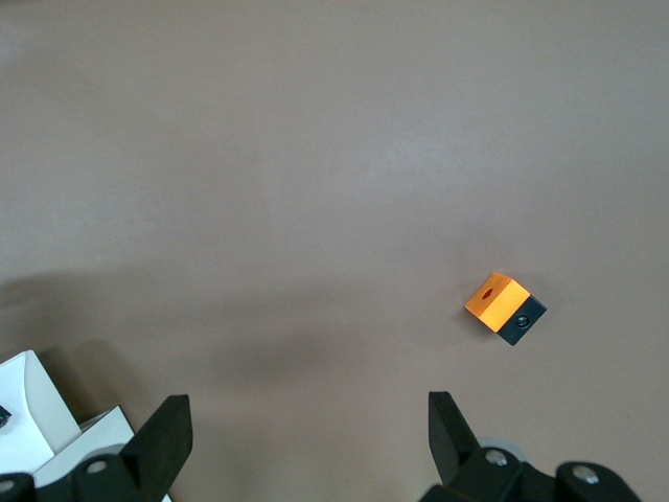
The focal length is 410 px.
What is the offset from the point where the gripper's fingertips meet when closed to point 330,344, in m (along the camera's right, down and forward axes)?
(0.001, 0.087, 0.484)

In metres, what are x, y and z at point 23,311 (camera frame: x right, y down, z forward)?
(-0.518, 0.097, 0.662)

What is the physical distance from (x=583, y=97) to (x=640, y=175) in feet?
0.47

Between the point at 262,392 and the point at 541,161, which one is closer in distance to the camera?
the point at 541,161

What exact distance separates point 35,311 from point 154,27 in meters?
0.49

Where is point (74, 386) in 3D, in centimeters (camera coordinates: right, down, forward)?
(-44.0, 22.4, 67.2)

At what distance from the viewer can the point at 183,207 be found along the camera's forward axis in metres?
0.64

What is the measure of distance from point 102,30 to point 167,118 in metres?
0.16

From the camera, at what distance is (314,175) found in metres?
0.62

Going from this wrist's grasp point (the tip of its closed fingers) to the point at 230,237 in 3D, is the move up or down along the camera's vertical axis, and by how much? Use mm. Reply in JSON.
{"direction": "up", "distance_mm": 83}

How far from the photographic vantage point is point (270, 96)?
61.1 cm

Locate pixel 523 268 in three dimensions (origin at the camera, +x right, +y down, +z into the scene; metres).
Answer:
(0.288, 0.024, 0.623)

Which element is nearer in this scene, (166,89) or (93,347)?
(166,89)

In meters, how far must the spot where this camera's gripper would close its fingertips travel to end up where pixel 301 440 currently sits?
0.56

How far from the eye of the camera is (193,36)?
1.986 ft

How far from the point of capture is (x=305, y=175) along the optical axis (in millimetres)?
622

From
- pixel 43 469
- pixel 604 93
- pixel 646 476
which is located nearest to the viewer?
pixel 43 469

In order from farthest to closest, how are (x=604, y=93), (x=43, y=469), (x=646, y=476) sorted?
(x=646, y=476) → (x=604, y=93) → (x=43, y=469)

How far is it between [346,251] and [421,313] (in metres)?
0.15

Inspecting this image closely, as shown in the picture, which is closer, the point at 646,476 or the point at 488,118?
the point at 488,118

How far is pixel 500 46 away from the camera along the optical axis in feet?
1.93

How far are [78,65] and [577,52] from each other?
75.0 centimetres

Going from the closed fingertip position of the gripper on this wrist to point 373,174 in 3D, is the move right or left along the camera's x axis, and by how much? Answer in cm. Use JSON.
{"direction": "right", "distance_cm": 6.7}

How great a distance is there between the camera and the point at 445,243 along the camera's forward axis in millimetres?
624

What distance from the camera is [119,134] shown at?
626mm

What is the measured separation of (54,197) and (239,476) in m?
0.55

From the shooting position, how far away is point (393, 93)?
603 mm
